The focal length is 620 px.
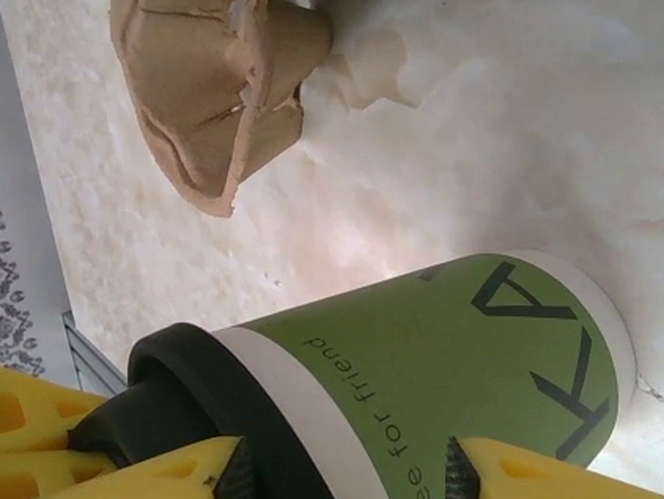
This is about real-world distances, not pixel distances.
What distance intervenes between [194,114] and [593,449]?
0.20 metres

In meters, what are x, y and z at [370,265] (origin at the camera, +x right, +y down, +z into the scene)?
(0.015, 0.006, 0.244)

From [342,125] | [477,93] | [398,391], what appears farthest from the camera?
[342,125]

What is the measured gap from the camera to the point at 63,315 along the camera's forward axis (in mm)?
736

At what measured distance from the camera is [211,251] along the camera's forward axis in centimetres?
35.6

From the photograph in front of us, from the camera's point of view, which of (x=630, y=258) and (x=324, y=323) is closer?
(x=324, y=323)

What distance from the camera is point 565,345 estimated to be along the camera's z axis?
146 millimetres

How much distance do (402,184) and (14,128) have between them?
0.58 metres

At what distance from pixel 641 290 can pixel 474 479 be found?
101 mm

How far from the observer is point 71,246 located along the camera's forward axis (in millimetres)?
611

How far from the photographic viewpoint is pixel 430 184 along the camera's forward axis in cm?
20.6

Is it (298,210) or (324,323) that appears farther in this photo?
(298,210)

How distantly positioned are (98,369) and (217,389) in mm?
618

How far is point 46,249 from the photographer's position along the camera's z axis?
2.322 feet

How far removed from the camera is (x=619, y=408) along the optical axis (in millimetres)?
161

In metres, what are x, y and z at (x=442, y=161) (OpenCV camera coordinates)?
(0.036, -0.028, 0.198)

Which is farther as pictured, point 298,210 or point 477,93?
point 298,210

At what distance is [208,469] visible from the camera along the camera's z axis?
80 mm

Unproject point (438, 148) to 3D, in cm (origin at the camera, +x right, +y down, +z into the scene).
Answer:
(3.4, -3.3, 19.9)

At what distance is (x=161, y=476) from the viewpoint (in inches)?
3.07

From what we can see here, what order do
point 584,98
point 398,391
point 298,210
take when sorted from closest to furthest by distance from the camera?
point 398,391 → point 584,98 → point 298,210

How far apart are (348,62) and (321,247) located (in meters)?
0.08
